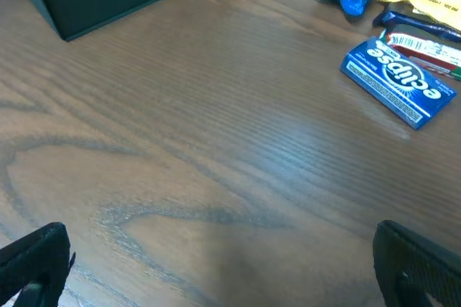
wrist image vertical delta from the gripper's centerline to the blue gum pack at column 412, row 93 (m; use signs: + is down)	-0.002
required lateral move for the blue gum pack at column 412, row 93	right
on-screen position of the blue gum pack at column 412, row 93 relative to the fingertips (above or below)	above
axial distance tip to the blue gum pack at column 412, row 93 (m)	0.146
